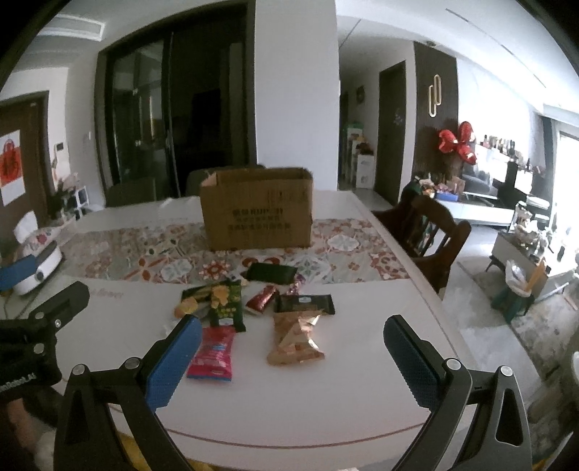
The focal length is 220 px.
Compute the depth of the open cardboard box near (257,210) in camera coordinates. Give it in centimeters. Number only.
44.0
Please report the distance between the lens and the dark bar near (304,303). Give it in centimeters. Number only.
32.8
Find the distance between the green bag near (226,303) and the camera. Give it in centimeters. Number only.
31.2
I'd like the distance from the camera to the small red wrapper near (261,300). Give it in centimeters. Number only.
32.6
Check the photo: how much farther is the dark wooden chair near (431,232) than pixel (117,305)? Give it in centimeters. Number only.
29.7
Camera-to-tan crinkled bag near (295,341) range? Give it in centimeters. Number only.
24.7
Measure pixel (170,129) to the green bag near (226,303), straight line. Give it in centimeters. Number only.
179.9
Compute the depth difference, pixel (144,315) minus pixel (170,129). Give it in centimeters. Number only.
-113.4
